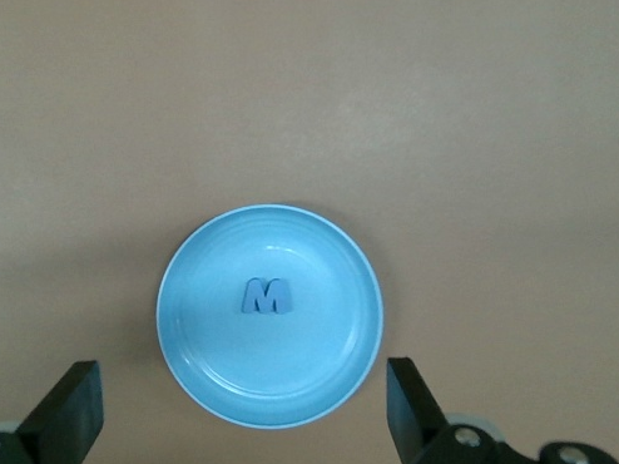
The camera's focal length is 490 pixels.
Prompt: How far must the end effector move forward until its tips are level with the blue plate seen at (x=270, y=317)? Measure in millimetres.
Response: Looks like 268 millimetres.

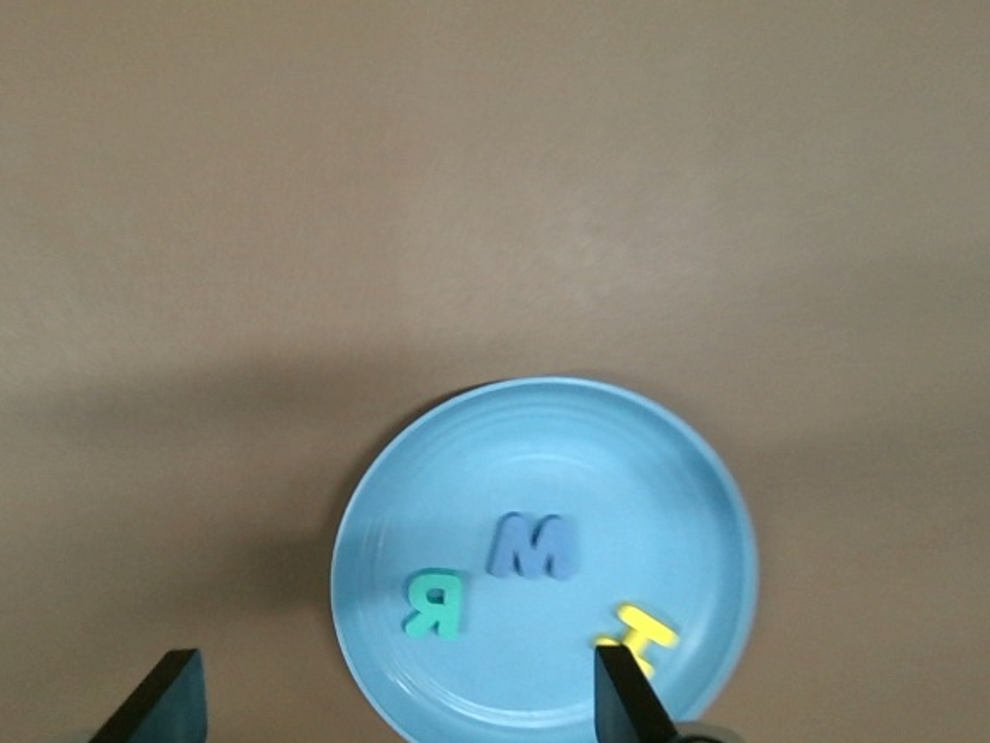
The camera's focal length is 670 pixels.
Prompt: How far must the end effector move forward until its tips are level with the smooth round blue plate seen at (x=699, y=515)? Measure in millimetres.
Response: Looks like 151 millimetres.

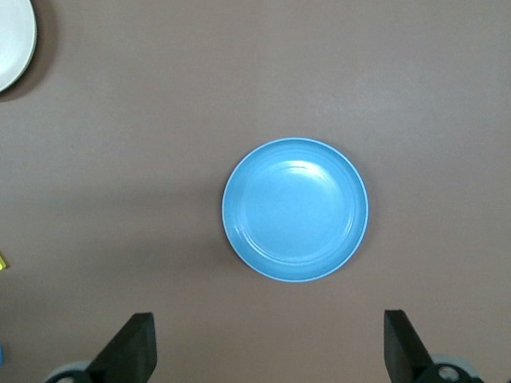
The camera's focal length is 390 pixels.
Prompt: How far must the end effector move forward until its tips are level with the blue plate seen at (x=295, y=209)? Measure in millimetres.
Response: Looks like 377 millimetres.

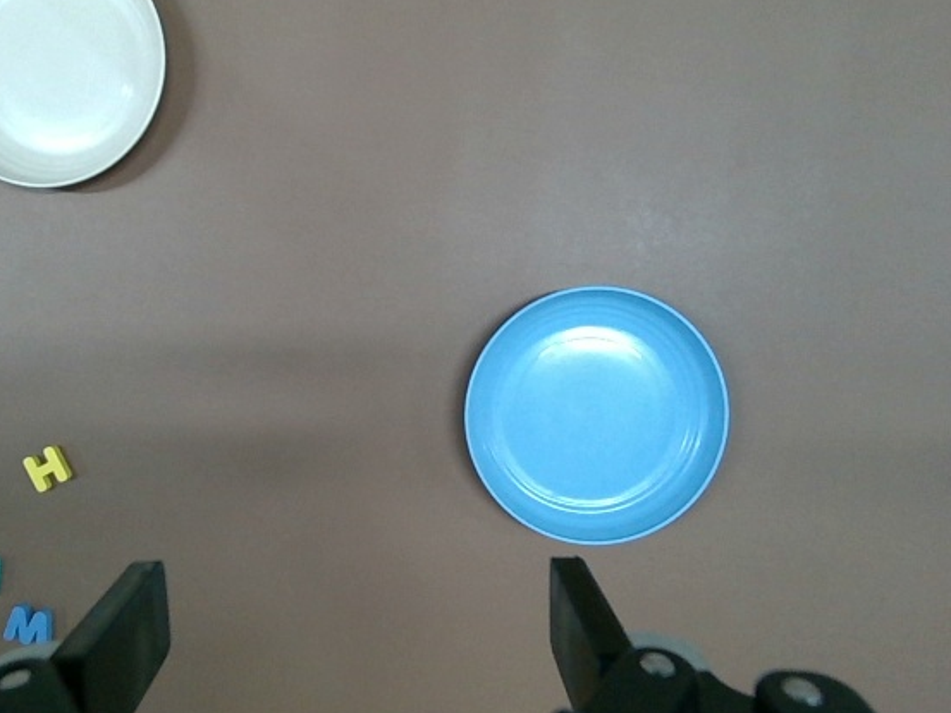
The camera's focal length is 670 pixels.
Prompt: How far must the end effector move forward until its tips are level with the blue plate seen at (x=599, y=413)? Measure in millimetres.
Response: Looks like 350 millimetres.

